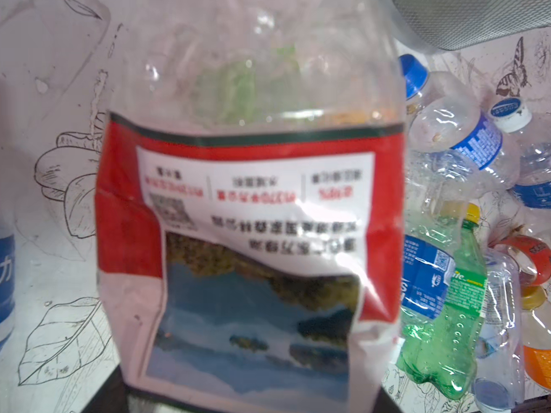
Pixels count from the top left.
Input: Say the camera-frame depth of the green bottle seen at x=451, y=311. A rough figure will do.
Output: 269 millimeters.
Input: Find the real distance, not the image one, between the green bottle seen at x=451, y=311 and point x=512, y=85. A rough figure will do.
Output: 307 millimeters.
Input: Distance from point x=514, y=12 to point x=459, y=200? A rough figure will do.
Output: 129 millimeters.
